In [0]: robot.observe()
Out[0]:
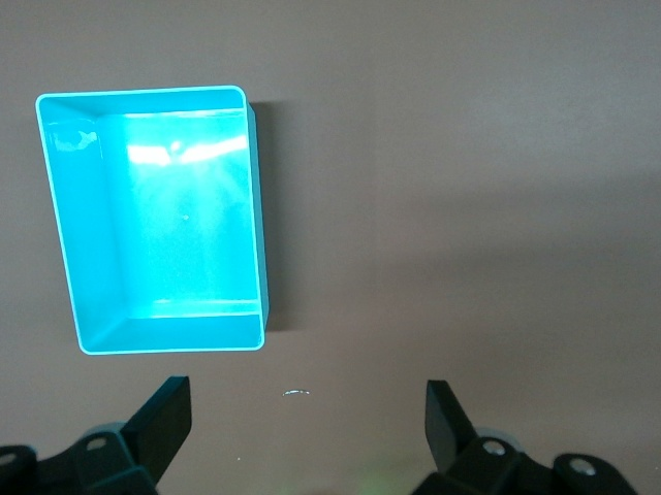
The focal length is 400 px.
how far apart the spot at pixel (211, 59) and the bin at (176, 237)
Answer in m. I get 0.252 meters.
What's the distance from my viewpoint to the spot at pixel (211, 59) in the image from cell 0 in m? Somewhere near 0.532 meters.
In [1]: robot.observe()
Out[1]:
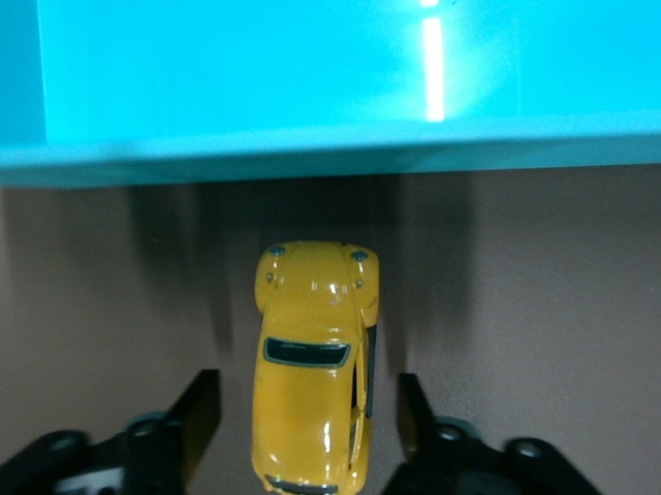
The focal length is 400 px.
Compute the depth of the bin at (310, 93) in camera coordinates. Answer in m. Its depth is about 0.163 meters.
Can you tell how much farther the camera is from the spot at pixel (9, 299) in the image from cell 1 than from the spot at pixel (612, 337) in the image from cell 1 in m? I'd say 0.036 meters.
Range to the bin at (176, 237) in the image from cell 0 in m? The camera is 0.585 meters from the bin at (176, 237) in the image from cell 0.
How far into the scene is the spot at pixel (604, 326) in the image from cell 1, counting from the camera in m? About 0.154 meters.
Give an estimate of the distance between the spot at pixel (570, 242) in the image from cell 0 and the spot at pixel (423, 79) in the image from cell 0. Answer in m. Close to 0.320 meters.
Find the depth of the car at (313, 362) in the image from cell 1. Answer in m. About 0.138 meters.
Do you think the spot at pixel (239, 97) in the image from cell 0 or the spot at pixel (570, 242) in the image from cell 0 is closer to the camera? The spot at pixel (239, 97) in the image from cell 0, it seems.
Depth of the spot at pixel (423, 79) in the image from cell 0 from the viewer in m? Somewhere near 0.538 meters.
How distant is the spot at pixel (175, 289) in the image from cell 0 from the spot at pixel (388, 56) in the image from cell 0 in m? I'd say 0.452 meters.
